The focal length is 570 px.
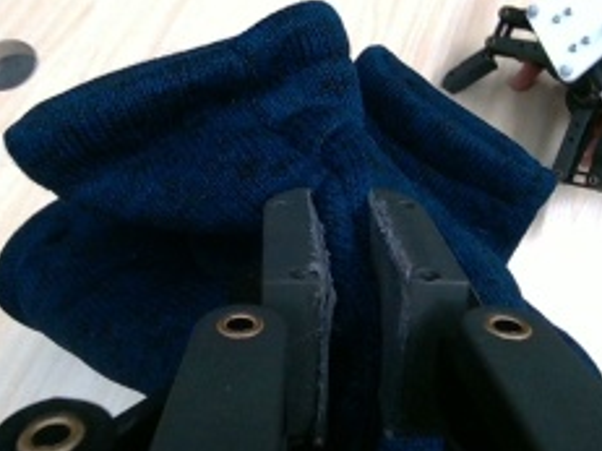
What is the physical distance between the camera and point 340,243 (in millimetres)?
116

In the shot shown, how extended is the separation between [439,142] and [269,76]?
0.056m

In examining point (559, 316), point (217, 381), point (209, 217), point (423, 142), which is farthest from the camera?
point (559, 316)

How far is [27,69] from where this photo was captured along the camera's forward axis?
0.444m

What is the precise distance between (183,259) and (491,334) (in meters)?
0.099

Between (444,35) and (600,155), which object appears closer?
(600,155)

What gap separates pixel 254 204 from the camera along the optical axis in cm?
12.6

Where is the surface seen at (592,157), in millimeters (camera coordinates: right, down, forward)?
(189, -44, 367)

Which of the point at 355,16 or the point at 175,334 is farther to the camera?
the point at 355,16

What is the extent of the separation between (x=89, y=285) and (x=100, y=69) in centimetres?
32.9

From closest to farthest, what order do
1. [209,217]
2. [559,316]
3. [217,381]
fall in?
[217,381], [209,217], [559,316]

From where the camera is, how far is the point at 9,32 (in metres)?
0.451

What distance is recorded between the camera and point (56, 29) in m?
0.453

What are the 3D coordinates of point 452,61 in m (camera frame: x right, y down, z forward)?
(0.123, -0.134, 0.456)

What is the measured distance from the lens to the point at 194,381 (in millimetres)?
63

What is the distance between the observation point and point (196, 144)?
0.138 m

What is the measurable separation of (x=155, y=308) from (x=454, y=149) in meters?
0.097

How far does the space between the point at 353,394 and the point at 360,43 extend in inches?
15.87

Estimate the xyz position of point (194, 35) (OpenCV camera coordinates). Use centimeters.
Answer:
(-8.8, -15.6, 45.6)

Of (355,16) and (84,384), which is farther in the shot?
(355,16)

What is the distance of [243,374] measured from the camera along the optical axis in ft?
0.210

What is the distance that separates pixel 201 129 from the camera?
14.0 cm
